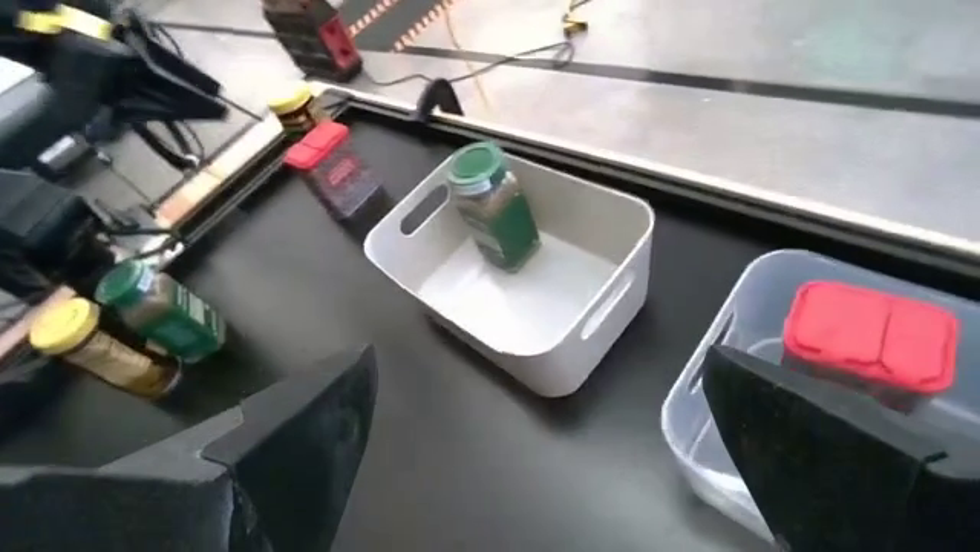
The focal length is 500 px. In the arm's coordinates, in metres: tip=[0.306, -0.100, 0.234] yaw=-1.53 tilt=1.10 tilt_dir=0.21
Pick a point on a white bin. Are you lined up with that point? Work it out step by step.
White bin: at (614, 307)
Where the gripper would land if lowered straight down: below the image
Error right in the image ≈ 0.009 m
Error up in the image ≈ 0.148 m
Image right, in the arm's axes = (cos(yaw), sin(yaw)) = (cos(-1.53), sin(-1.53)) = (0.041, -0.999)
Image up, in the arm's axes = (-sin(yaw), cos(yaw)) = (0.999, 0.041)
Move = error right * image right + error up * image up = 0.009 * (0.041, -0.999) + 0.148 * (0.999, 0.041) = (0.148, -0.003) m
Goal = tip + move = (0.306, -0.100) + (0.148, -0.003) = (0.454, -0.103) m
Distance to move = sqrt(0.148^2 + (-0.003)^2) = 0.148 m
Lined up (within 0.02 m)? 0.148 >= 0.02, so no
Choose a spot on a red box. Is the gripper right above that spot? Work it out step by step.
Red box: at (873, 338)
Where the gripper would land if lowered straight down: below the image
Error right in the image ≈ 0.127 m
Error up in the image ≈ 0.077 m
Image right, in the arm's axes = (cos(yaw), sin(yaw)) = (cos(-1.53), sin(-1.53)) = (0.041, -0.999)
Image up, in the arm's axes = (-sin(yaw), cos(yaw)) = (0.999, 0.041)
Move = error right * image right + error up * image up = 0.127 * (0.041, -0.999) + 0.077 * (0.999, 0.041) = (0.082, -0.124) m
Goal = tip + move = (0.306, -0.100) + (0.082, -0.124) = (0.388, -0.224) m
Distance to move = sqrt(0.082^2 + (-0.124)^2) = 0.149 m
Lined up (within 0.02 m)? 0.149 >= 0.02, so no
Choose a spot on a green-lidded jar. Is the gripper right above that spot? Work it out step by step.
Green-lidded jar: at (490, 207)
Where the gripper would land if lowered straight down: below the image
Error right in the image ≈ -0.066 m
Error up in the image ≈ 0.230 m
Image right, in the arm's axes = (cos(yaw), sin(yaw)) = (cos(-1.53), sin(-1.53)) = (0.041, -0.999)
Image up, in the arm's axes = (-sin(yaw), cos(yaw)) = (0.999, 0.041)
Move = error right * image right + error up * image up = -0.066 * (0.041, -0.999) + 0.230 * (0.999, 0.041) = (0.227, 0.075) m
Goal = tip + move = (0.306, -0.100) + (0.227, 0.075) = (0.533, -0.025) m
Distance to move = sqrt(0.227^2 + 0.075^2) = 0.239 m
Lined up (within 0.02 m)? 0.239 >= 0.02, so no
